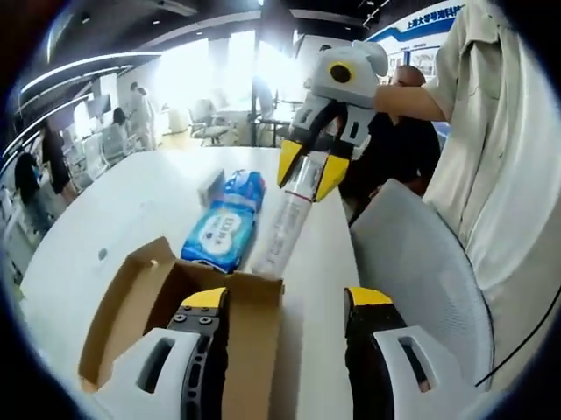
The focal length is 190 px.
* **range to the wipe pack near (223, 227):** 35 cm
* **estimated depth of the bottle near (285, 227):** 16 cm
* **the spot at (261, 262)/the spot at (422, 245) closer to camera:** The spot at (261, 262)
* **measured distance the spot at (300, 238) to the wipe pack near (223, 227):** 16 cm
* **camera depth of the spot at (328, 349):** 21 cm
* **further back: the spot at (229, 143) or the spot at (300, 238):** The spot at (229, 143)
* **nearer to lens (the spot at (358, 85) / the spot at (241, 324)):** The spot at (358, 85)
